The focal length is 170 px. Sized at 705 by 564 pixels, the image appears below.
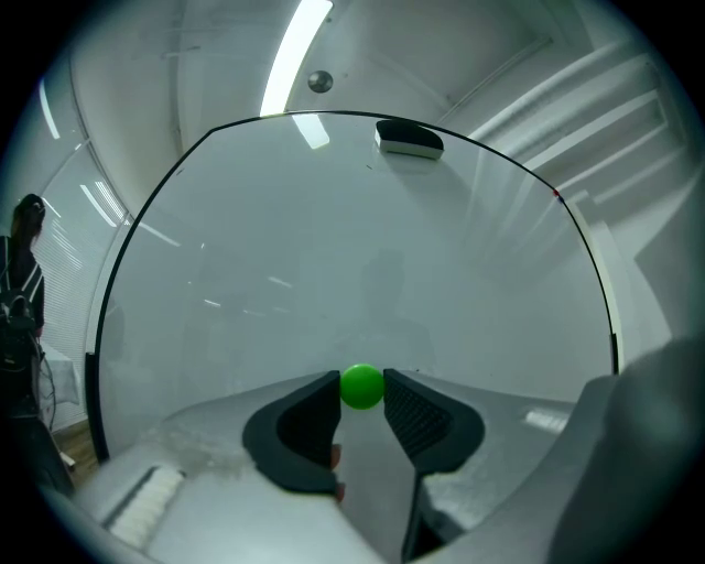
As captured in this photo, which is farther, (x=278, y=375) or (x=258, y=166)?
(x=258, y=166)

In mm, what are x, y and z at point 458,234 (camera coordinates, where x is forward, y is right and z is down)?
(179, 125, -60)

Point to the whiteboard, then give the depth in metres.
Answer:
(362,255), 0.156 metres

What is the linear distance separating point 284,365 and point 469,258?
215mm

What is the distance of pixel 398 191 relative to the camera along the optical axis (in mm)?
193

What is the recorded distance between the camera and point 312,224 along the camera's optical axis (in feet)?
0.54

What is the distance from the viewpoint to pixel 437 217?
18.4 centimetres

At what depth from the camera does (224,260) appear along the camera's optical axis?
5.59 inches

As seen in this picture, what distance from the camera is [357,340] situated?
129 mm

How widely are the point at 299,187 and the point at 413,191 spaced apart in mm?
147

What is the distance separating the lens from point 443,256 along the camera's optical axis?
16.5cm

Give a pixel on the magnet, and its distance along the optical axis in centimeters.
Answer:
[360,386], 9.7 centimeters

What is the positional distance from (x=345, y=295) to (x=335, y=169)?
0.18 meters

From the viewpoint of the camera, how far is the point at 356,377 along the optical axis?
9.8cm

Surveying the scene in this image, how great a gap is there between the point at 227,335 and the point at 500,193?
1.494 feet

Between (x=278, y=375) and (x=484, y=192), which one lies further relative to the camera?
(x=484, y=192)

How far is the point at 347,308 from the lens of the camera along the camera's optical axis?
137 millimetres

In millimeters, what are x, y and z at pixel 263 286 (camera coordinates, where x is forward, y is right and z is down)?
(137, -82, 3)

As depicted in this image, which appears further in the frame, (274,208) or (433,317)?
(274,208)
